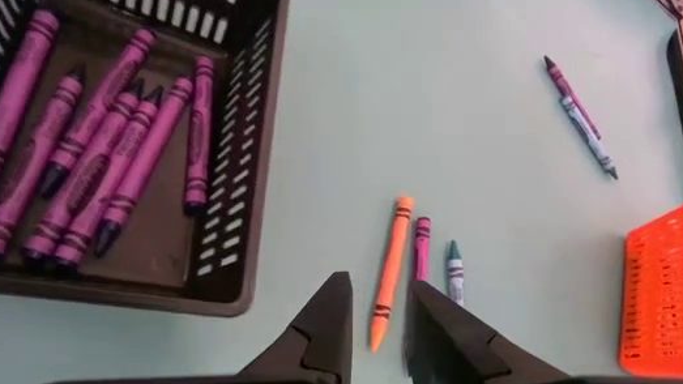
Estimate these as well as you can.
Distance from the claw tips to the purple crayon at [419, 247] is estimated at 5.6 inches.
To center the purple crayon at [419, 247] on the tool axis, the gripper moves 1.3 inches right and 1.7 inches down.
